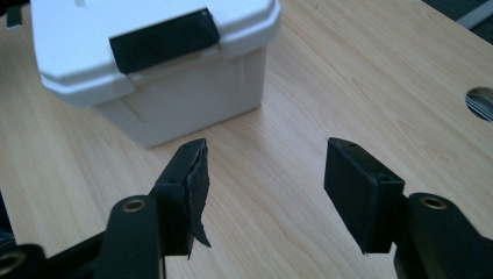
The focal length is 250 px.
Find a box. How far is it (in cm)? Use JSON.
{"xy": [176, 98], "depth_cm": 22.5}
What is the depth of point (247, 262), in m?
0.24
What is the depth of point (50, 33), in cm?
18.2
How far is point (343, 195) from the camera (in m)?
0.09
